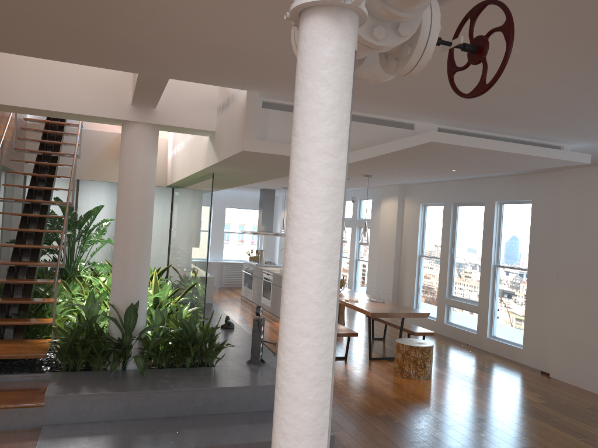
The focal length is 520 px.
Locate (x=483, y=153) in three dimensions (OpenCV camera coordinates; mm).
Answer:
(1697, -654, 4770)

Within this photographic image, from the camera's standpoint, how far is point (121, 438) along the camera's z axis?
3669mm

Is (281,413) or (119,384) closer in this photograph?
(281,413)

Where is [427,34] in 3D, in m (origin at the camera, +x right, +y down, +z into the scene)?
(0.31, -0.46, 1.25)

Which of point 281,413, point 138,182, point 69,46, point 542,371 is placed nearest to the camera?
point 281,413

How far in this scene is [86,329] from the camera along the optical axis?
15.3ft

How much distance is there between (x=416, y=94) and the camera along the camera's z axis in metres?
3.60

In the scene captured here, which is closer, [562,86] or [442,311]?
[562,86]

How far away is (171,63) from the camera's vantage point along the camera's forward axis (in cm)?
325

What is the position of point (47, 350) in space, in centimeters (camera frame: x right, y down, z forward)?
(-217, 109, 446)

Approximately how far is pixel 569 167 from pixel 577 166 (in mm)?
143

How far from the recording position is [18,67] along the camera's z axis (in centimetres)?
426

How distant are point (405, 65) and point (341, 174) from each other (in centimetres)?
56

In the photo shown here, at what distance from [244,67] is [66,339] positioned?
284 cm

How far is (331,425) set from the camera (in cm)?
458

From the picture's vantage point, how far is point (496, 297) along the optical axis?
26.3ft

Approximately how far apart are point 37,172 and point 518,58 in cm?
597

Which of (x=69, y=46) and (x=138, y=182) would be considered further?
(x=138, y=182)

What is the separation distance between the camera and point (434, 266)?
31.4 ft

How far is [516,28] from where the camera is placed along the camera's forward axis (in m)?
2.36

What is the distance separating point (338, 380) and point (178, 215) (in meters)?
3.67

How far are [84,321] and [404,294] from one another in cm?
695

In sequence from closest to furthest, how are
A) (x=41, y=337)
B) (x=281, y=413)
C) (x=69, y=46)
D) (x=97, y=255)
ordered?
(x=281, y=413), (x=69, y=46), (x=41, y=337), (x=97, y=255)
